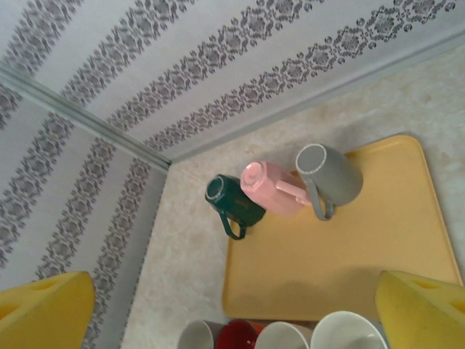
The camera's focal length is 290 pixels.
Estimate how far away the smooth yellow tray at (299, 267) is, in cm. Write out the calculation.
Physical size: about 38.2 cm
Edge pixels: (225, 276), (439, 210)
Size in the image = sqrt((439 - 225)^2 + (276 - 210)^2) = 224 px
Depth = focal length * physical size / size in the image = 290 * 38.2 / 224 = 49.5 cm
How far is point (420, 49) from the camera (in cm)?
50.8
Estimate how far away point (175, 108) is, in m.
0.770
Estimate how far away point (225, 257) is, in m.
0.608
